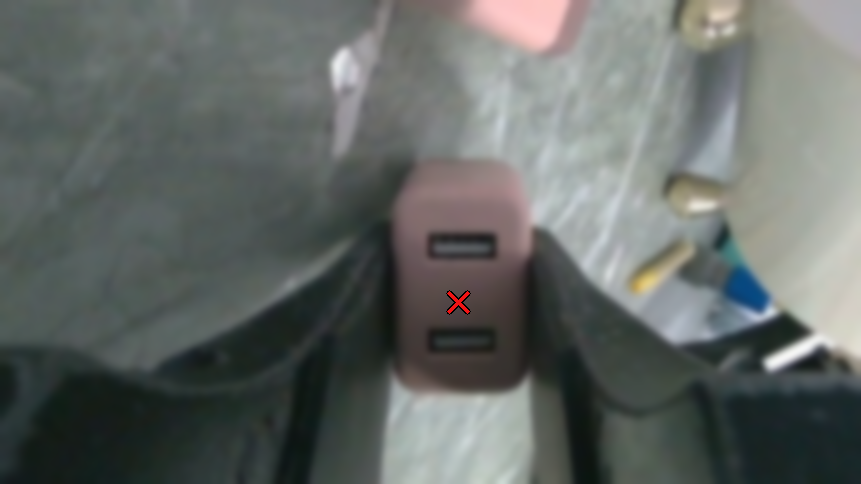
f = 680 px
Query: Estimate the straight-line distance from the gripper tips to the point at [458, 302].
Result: roughly 1.9 cm
